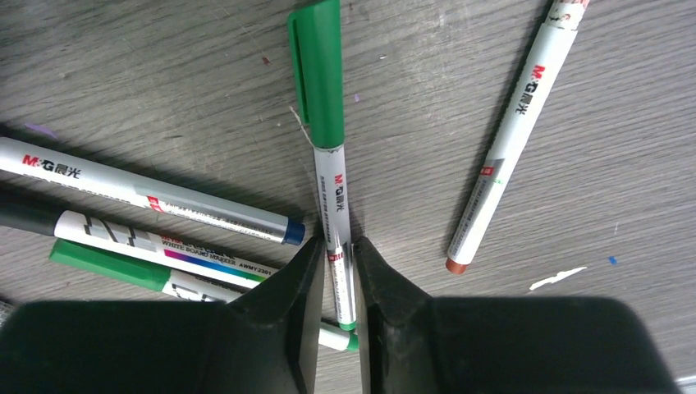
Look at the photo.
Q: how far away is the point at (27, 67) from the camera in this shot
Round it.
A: ~10cm
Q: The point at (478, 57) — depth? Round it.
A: ~11cm
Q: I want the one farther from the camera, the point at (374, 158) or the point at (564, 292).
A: the point at (564, 292)
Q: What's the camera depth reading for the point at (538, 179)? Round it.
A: ~14cm
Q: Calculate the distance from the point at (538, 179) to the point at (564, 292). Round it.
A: ~8cm
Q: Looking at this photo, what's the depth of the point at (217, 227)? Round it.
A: ~14cm
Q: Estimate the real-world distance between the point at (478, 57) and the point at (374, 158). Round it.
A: ~5cm
